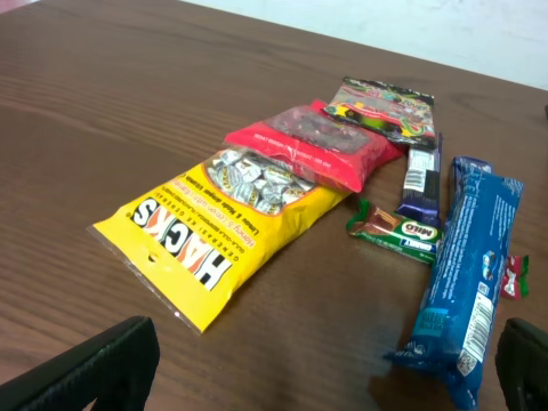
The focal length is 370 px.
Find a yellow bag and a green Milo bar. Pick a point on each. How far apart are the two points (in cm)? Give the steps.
Yellow bag: pixel (196, 234), depth: about 24.7 cm
Green Milo bar: pixel (394, 232), depth: about 28.4 cm
Offset across the image: about 13.8 cm
Depth offset = 28.4 - 24.7 = 3.7 cm
Straight-line distance = sqrt(offset across the image^2 + depth offset^2) = sqrt(13.8^2 + 3.7^2) = 14.3 cm
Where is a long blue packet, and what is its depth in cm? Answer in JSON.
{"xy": [444, 349], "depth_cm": 19.9}
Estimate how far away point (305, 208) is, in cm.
28.2
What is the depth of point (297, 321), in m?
0.241
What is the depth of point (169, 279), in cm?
23.5
